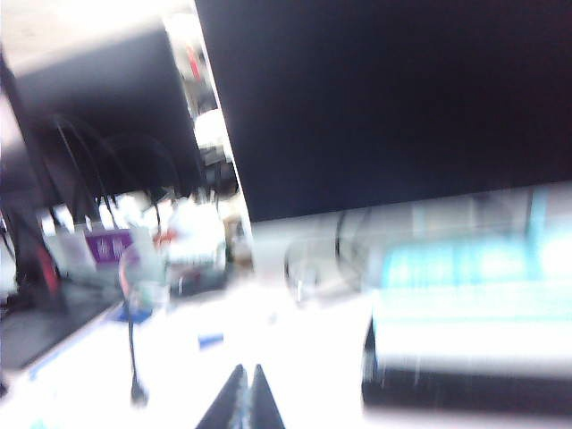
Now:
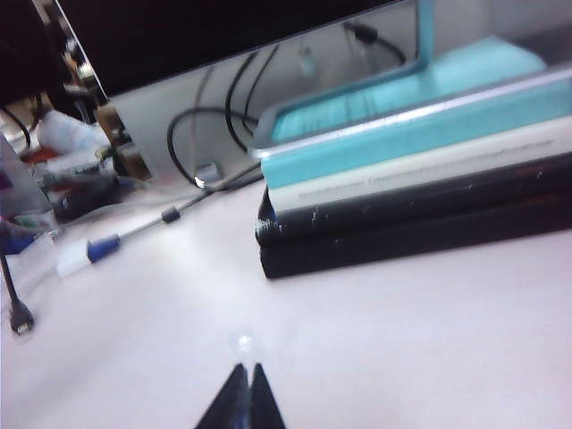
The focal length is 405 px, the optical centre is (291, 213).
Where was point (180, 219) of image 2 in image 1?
[280, 318]
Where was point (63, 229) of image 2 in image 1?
[175, 305]
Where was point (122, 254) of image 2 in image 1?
[227, 345]
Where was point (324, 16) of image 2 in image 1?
[447, 190]
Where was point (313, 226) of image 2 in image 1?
[415, 373]
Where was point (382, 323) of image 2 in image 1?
out of view
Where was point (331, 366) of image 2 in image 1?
out of view
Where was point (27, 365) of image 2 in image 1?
out of view
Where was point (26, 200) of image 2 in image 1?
[148, 271]
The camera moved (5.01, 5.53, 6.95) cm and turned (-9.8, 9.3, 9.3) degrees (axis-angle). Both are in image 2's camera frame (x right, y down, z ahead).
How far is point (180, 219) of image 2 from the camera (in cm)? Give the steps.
Same point in image 1: (280, 318)
Lens distortion: small
Without the rotation = (280, 318) rotated by (9.8, -9.3, -9.3) degrees = (226, 253)
Disparity in x = 226 - 180 = 46 px
Pixels from centre = 226 - 291 = -65 px
Depth = (focal length · move right - pixels from centre · move ahead) / disparity = (405 · 5.01 - (-65) · 6.95) / 46 = (2029.05 - (-451.75)) / 46 = 2480.8 / 46 = 53.9 cm
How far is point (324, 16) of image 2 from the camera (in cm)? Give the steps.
Same point in image 1: (447, 190)
Lens distortion: small
Without the rotation = (447, 190) rotated by (9.8, -9.3, -9.3) degrees = (368, 103)
Disparity in y = 103 - 16 = 87 px
Pixels from centre = 103 - 213 = -110 px
Depth = (focal length · move down - pixels from centre · move ahead) / disparity = (405 · 5.53 - (-110) · 6.95) / 87 = (2239.65 - (-764.5)) / 87 = 3004.15 / 87 = 34.5 cm
